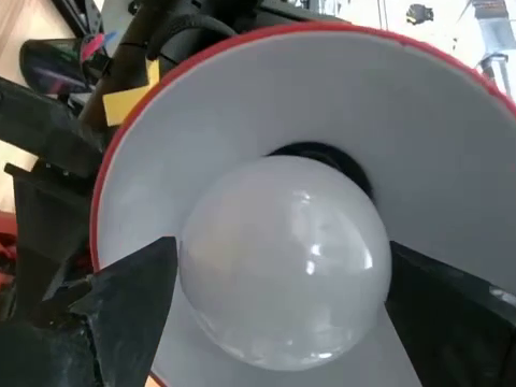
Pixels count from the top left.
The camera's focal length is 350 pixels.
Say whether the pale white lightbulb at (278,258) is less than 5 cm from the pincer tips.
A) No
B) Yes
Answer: B)
